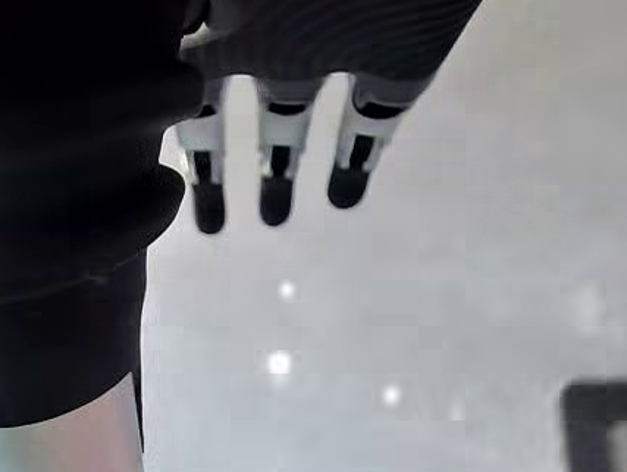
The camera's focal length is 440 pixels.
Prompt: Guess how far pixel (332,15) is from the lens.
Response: 0.065m

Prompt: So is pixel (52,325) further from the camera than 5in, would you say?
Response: Nope

